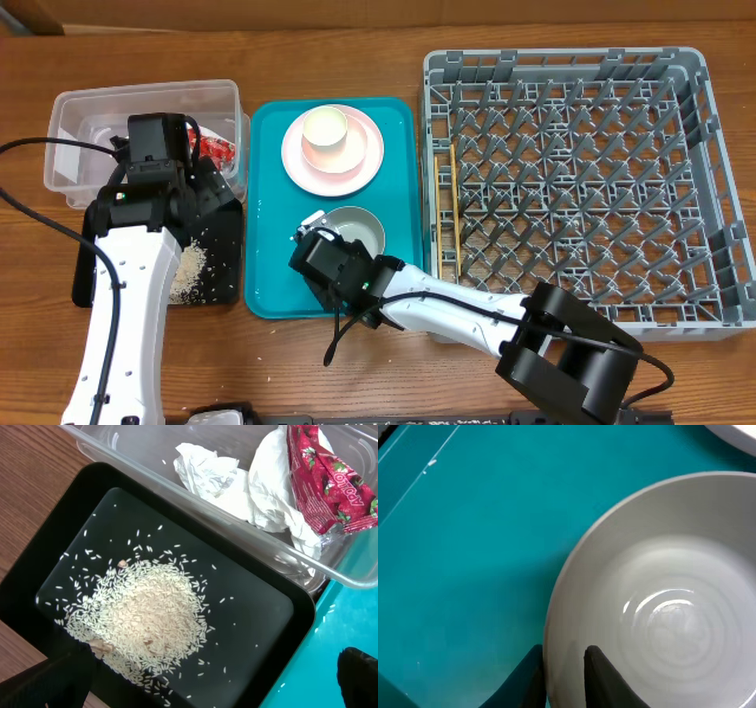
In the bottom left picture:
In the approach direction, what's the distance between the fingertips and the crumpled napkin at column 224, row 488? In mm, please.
~167 mm

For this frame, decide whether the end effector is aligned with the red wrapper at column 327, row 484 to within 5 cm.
No

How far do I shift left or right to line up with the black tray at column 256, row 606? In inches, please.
Right by 1.6 in

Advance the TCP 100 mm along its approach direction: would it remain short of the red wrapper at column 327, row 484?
Yes

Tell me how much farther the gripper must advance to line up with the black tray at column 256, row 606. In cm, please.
~14.9 cm

